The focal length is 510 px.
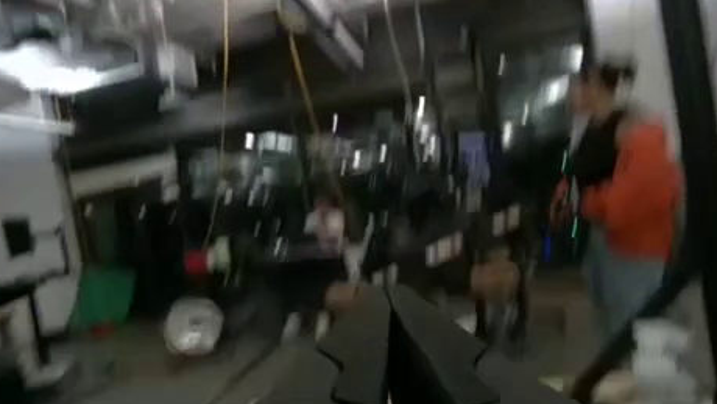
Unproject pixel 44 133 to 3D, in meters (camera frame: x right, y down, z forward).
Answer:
(-3.101, -0.678, 4.875)

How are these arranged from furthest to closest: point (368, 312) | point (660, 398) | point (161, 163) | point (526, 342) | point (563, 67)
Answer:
point (161, 163) > point (563, 67) > point (526, 342) > point (660, 398) > point (368, 312)

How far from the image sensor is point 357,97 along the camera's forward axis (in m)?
4.52

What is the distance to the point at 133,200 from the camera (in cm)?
490.2

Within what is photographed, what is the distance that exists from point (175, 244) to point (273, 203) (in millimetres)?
1076

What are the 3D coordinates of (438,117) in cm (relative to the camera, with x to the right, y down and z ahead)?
(68.4, -72.0, 439.7)

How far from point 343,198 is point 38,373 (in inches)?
116.62

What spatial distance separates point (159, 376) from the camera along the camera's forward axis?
13.517ft

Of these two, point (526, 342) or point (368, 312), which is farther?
point (526, 342)

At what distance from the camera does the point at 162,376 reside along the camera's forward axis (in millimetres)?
4114

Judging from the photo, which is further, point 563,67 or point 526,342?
point 563,67

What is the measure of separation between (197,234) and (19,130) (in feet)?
6.34

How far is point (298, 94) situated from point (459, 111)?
1.44m

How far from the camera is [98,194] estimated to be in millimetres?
4963

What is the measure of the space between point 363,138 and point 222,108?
4.550 feet

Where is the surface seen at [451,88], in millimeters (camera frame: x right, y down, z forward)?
(786, -968, 4378)

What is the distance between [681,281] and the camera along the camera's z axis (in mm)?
643

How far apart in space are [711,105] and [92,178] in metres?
5.34

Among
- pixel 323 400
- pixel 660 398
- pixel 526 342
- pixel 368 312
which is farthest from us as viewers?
pixel 526 342

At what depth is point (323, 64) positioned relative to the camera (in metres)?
4.58

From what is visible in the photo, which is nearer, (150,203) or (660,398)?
(660,398)

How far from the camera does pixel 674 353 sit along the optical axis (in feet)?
1.15

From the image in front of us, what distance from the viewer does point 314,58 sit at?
4591mm
